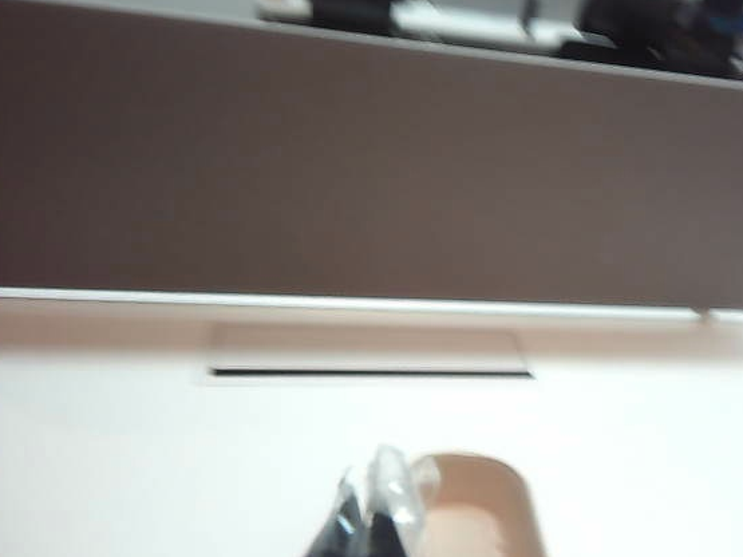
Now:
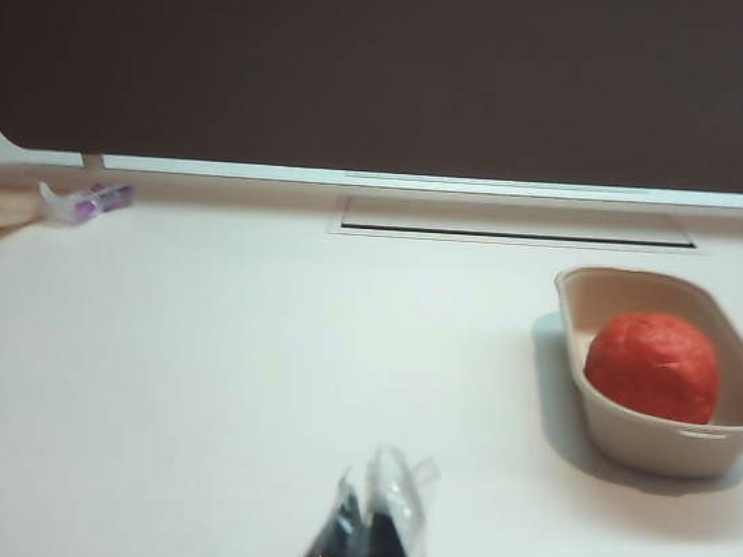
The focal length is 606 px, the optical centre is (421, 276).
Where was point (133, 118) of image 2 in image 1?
out of view
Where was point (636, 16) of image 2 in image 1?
[481, 175]
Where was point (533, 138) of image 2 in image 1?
[394, 268]
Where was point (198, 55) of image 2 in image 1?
[53, 199]
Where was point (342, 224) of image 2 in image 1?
[212, 369]
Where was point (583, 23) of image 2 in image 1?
[435, 179]
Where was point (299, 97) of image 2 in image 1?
[163, 235]
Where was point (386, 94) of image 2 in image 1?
[252, 233]
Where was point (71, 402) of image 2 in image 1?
out of view
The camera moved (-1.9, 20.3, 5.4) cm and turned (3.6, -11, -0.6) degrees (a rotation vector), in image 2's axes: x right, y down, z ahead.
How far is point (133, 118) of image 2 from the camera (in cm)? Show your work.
Match in image 1: out of view, so can't triangulate
Depth ≈ 71.7 cm
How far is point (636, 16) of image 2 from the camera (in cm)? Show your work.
Match in image 1: (481, 175)
Lens distortion: small
Without the rotation = (481, 175) rotated by (-3.6, 11, 0.6) degrees = (602, 212)
Disparity in y = 212 − 16 = 196 px
Pixels from centre = 212 − 276 = -64 px
Depth = (focal length × move down − pixels from centre × move ahead) ÷ disparity = (606 × 20.3 − (-64) × 5.4) ÷ 196 = (12301.8 − (-345.6)) ÷ 196 = 12647.4 ÷ 196 = 64.5 cm
